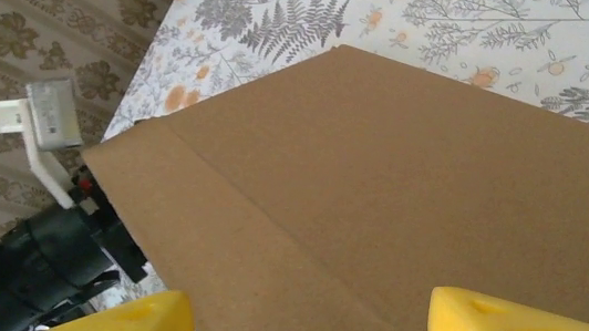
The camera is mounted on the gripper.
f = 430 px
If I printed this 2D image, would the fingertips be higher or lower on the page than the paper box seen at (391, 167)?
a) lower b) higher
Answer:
a
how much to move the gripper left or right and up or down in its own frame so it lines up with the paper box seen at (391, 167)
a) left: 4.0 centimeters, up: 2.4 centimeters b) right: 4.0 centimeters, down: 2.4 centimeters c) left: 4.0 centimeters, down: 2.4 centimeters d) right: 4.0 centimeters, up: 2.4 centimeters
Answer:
b
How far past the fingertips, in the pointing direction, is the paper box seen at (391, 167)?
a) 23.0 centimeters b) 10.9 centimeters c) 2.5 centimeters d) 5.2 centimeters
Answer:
b
